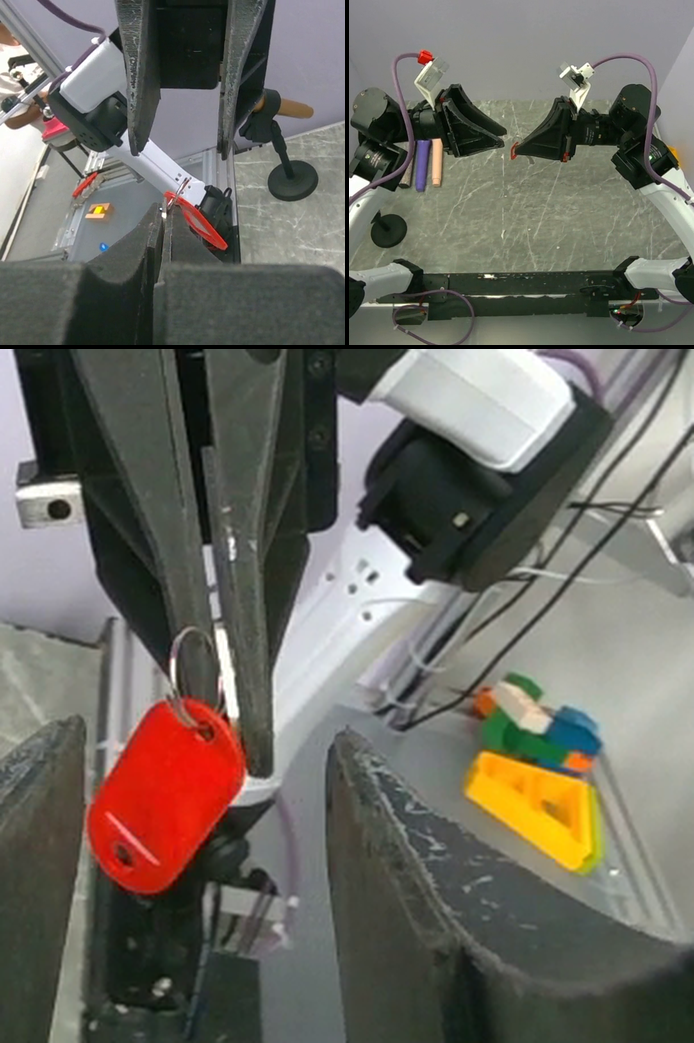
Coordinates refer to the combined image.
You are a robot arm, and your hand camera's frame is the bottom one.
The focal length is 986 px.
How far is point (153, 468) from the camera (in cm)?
18.4
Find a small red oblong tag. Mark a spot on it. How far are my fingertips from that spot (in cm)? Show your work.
Where the fingertips would meet: pixel (203, 743), depth: about 14.9 cm
Small red oblong tag: pixel (163, 794), depth: about 17.7 cm
Ahead = object depth - fingertip depth = 17.7 - 14.9 = 2.8 cm
Right of the fingertips: about -0.8 cm
Down from the fingertips: about 1.2 cm
Total distance = sqrt(ahead^2 + right^2 + down^2) = sqrt(2.8^2 + (-0.8)^2 + 1.2^2) = 3.1 cm
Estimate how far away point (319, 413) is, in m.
0.226
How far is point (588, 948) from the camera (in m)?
0.069
